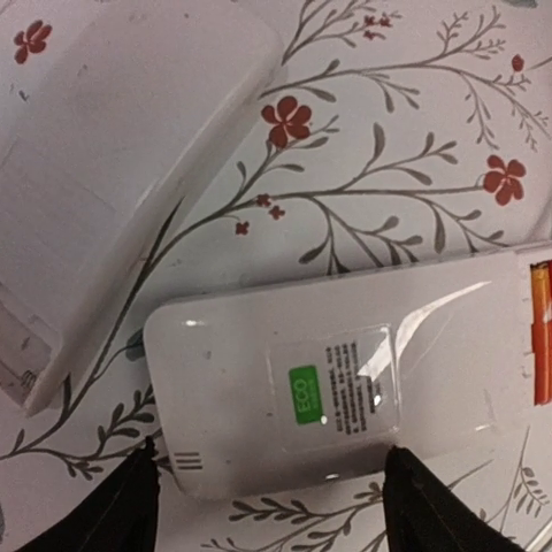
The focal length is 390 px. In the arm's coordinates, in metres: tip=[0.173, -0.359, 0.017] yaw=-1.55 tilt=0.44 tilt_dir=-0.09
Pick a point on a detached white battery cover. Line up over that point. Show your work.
Detached white battery cover: at (288, 385)
Where the gripper would land: (271, 469)
Gap right in the image ≈ 0.004 m
Gap up in the image ≈ 0.025 m
Image right, in the arm's axes = (cos(yaw), sin(yaw)) = (cos(-1.55), sin(-1.55)) = (0.021, -1.000)
Image up, in the arm's axes = (-sin(yaw), cos(yaw)) = (1.000, 0.021)
Move = gap right × image right + gap up × image up = 0.004 × (0.021, -1.000) + 0.025 × (1.000, 0.021) = (0.025, -0.003) m
Target = tip + move = (0.173, -0.359) + (0.025, -0.003) = (0.198, -0.362) m
Distance to move = √(0.025² + (-0.003)²) = 0.025 m
Lined up before moving (within 0.02 m)? 0.025 ≥ 0.02, so no
